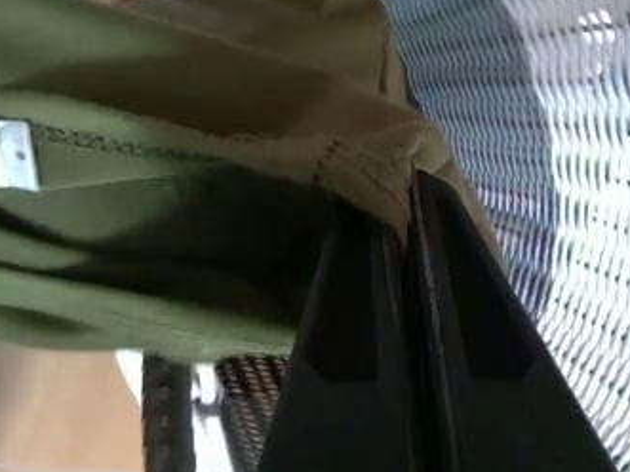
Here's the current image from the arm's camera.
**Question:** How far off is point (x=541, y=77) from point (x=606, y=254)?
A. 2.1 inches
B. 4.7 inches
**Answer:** B

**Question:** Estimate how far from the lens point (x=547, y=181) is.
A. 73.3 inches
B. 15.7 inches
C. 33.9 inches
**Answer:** B

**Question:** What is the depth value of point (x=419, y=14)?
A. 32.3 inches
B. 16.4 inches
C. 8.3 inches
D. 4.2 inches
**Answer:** B

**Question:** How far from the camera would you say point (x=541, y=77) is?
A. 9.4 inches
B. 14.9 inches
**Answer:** B

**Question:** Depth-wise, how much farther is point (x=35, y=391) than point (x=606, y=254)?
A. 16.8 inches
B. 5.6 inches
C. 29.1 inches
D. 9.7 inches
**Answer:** D

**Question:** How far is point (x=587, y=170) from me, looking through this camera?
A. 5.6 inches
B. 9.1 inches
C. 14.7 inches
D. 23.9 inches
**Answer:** C

